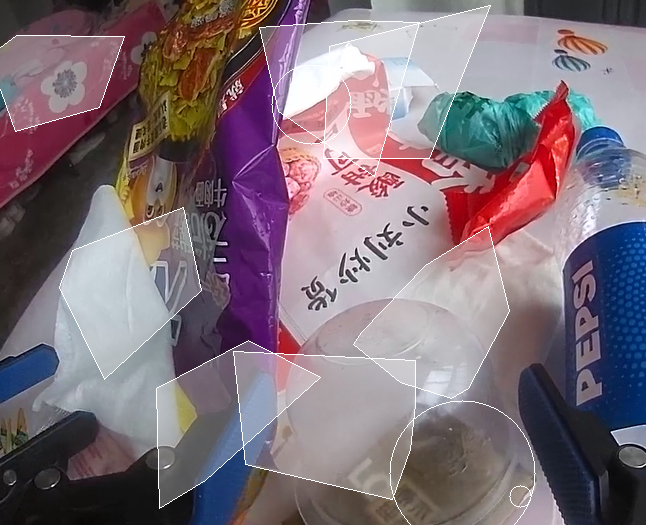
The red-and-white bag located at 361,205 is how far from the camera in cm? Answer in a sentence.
The camera is 23.8 cm from the red-and-white bag located at 361,205.
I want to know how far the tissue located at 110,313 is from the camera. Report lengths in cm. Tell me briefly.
18.8 cm from the camera.
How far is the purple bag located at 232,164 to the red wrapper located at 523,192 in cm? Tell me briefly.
Around 11.5 cm, point to point.
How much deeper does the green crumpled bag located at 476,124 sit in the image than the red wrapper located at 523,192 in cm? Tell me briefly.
About 6.1 cm further away.
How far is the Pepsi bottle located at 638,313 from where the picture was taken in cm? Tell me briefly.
Roughly 9.8 cm.
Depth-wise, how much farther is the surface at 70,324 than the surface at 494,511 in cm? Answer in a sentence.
Depth difference is 9.1 cm.
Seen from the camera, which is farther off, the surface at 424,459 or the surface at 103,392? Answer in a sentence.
The surface at 103,392 is deeper.
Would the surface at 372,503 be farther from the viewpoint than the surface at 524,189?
No
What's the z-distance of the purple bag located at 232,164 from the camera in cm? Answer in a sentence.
It's about 12.4 cm away.
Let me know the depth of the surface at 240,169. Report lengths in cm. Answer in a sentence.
The surface at 240,169 sits about 12.4 cm away.
